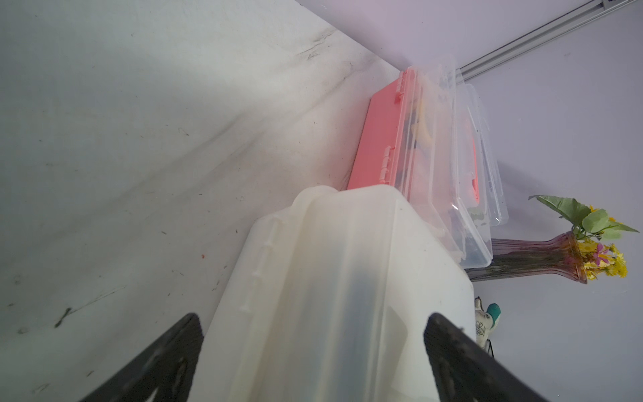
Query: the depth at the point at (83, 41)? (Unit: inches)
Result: Somewhere near 5.3 in.
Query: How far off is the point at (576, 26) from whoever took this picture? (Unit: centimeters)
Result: Its depth is about 50.1 cm.
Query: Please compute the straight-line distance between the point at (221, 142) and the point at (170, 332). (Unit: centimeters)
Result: It comes to 14.1 cm.
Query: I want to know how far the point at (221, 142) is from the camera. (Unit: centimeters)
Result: Maybe 18.7 cm.
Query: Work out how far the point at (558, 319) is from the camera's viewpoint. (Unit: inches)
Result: Maybe 22.6 in.
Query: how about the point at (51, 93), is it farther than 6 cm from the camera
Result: Yep
